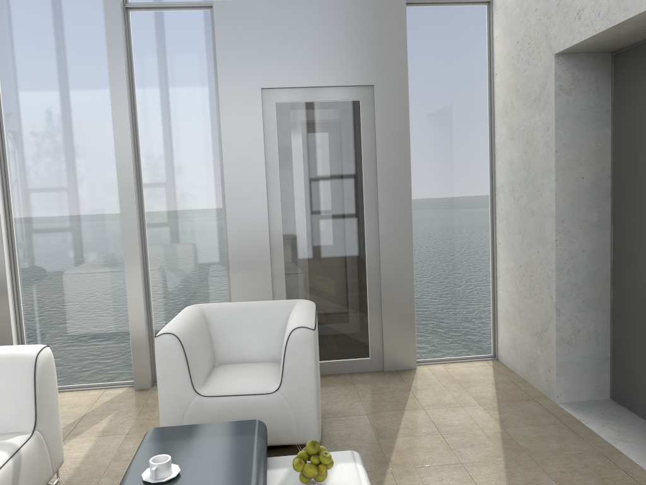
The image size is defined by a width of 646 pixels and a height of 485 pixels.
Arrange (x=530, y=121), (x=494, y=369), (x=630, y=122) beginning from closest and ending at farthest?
1. (x=630, y=122)
2. (x=530, y=121)
3. (x=494, y=369)

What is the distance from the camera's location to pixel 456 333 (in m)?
4.34

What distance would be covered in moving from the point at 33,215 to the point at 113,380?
132cm

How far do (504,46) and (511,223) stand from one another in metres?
1.24

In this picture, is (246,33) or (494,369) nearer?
(246,33)

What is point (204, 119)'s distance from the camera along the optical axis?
4013 mm

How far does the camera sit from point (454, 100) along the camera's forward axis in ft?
13.7

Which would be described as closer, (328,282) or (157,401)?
(157,401)

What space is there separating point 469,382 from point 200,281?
6.73 ft

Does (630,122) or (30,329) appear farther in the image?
(30,329)

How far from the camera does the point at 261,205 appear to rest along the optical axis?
3.99 meters

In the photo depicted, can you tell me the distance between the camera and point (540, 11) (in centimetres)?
340

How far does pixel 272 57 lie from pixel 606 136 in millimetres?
2218

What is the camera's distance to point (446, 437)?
121 inches

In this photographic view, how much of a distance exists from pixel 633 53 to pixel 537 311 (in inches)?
63.8

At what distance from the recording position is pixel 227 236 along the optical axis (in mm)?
3993

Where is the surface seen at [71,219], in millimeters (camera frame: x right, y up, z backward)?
(-1795, 164, -3995)

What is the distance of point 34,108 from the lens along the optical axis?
3902 mm

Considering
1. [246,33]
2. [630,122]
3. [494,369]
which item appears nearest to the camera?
[630,122]

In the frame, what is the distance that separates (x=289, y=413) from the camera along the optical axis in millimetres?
2838

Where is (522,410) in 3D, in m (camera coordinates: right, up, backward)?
(1.20, -1.01, -3.37)

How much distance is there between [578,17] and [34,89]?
349 cm

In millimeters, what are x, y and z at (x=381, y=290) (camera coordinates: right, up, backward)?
(431, -357, -4134)
